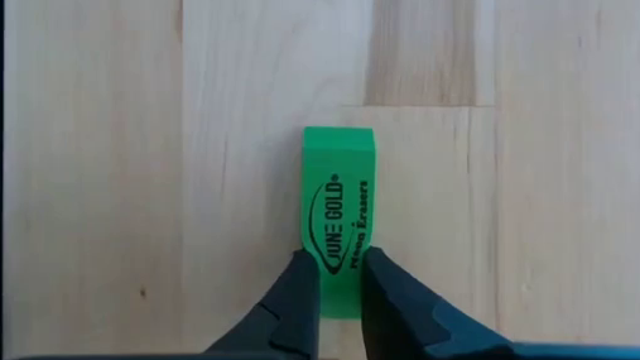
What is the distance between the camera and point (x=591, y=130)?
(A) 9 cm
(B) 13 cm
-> A
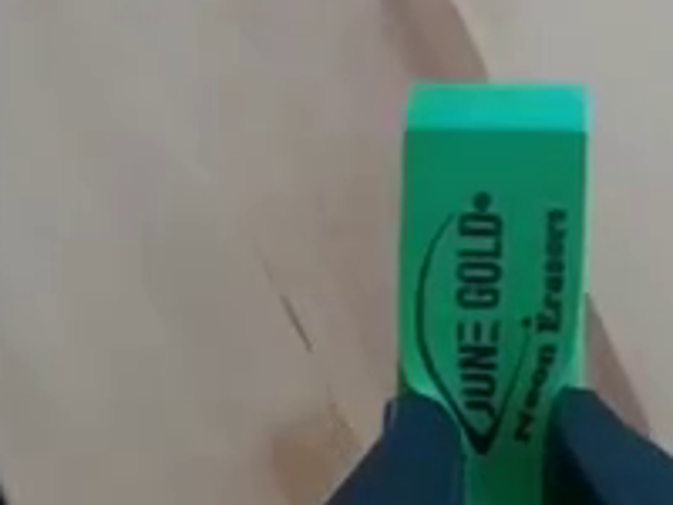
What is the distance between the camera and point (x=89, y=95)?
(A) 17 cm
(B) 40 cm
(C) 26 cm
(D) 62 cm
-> A
